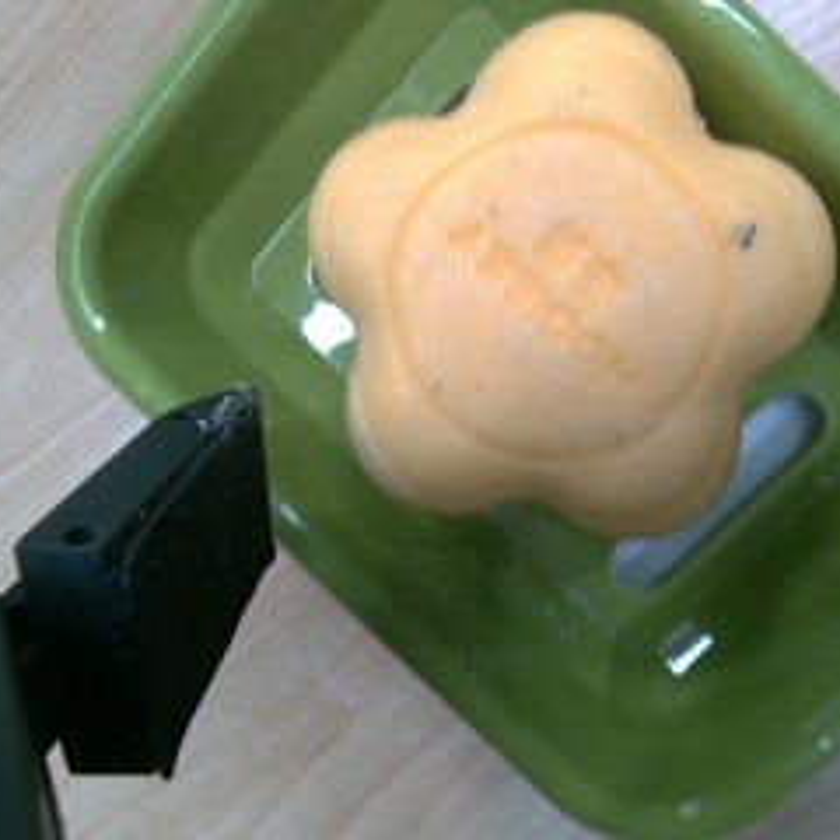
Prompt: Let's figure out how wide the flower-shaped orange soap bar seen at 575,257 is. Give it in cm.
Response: 5.3 centimeters.

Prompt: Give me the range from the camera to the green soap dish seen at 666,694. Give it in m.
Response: 0.127 meters.

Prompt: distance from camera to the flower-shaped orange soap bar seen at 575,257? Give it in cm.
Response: 8.2 centimeters.

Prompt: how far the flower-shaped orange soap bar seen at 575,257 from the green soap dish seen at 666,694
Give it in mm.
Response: 81 millimeters.

